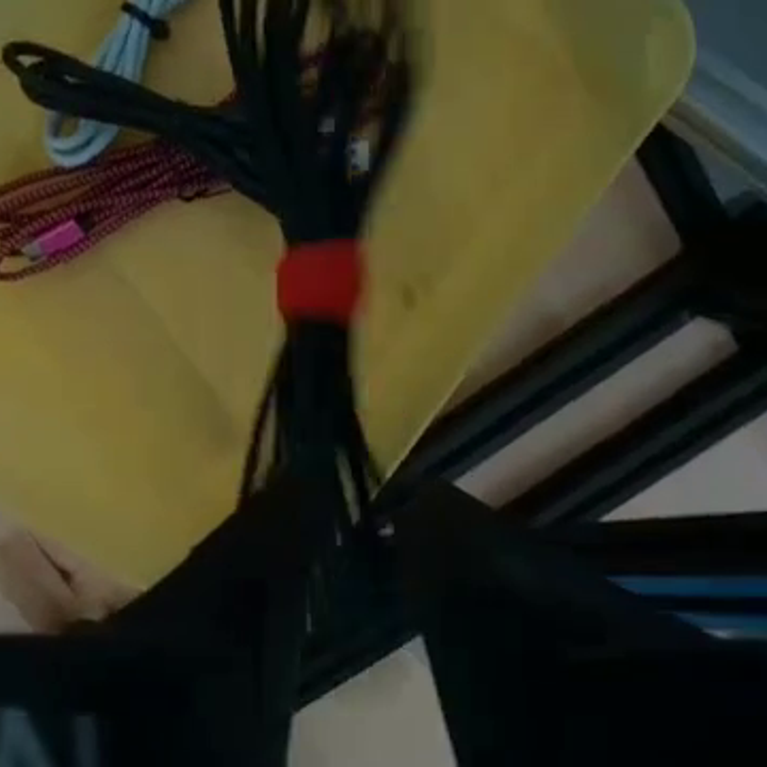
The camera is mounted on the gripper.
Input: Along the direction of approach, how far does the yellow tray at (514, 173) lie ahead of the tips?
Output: 20.2cm
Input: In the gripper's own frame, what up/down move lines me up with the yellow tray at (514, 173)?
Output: up 4.2cm
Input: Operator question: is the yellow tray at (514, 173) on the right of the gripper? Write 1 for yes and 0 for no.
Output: 1
